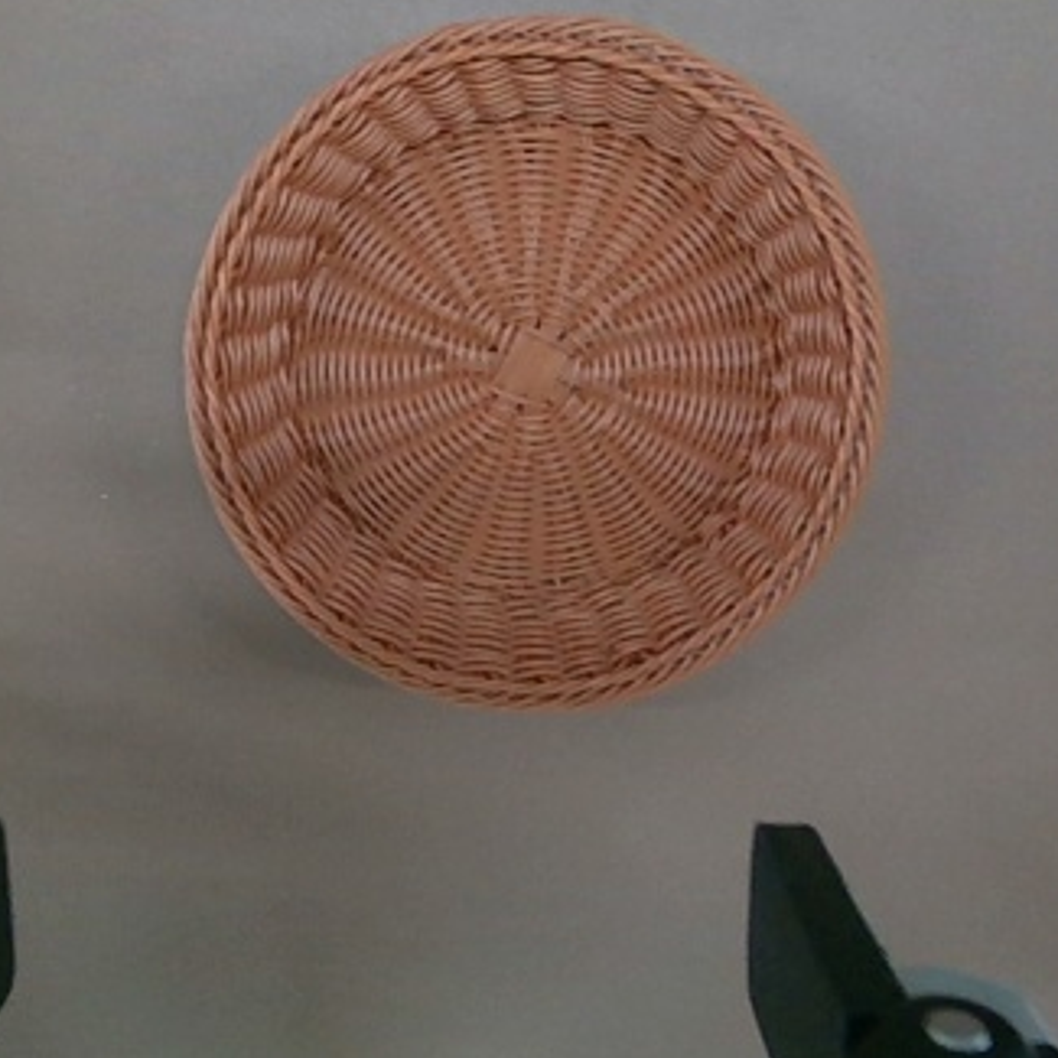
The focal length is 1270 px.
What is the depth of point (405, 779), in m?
0.62
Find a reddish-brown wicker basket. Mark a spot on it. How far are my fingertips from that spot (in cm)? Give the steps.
Where the fingertips would meet: pixel (390, 841), depth ≈ 16.3 cm
Reddish-brown wicker basket: pixel (535, 346), depth ≈ 56.9 cm
Forward = object depth - fingertip depth = 56.9 - 16.3 = 40.6 cm
Right of the fingertips ≈ 3.5 cm
Down from the fingertips ≈ -9.3 cm
Total distance = sqrt(forward^2 + right^2 + down^2) = sqrt(40.6^2 + 3.5^2 + (-9.3)^2) = 41.8 cm
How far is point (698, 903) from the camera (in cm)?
63.1
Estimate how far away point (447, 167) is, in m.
0.56
